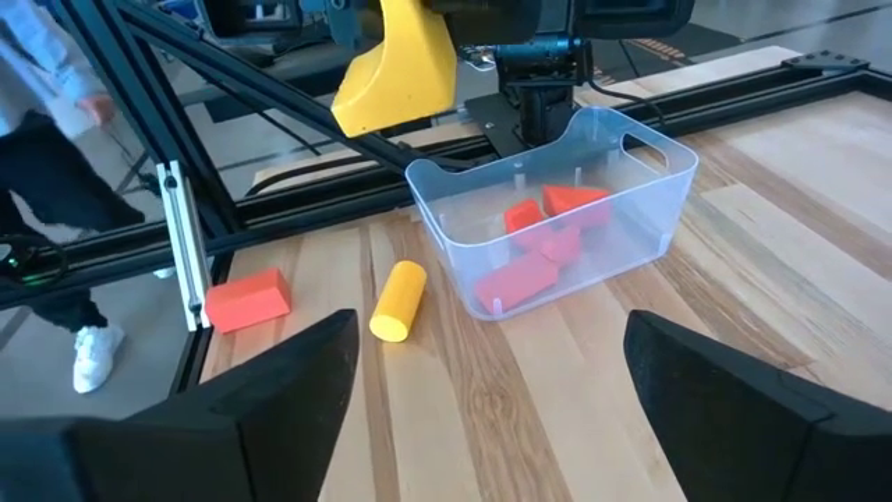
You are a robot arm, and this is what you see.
(1) In this photo, which edge of the red rectangular block at (x=248, y=300) faces toward the yellow cylinder at (x=404, y=287): left or right?
Solution: right
(2) If I put my fingers on the right side of the red rectangular block at (x=248, y=300), from the camera's view, are they between the red rectangular block at (x=248, y=300) and the yellow cylinder at (x=404, y=287)?
Solution: yes
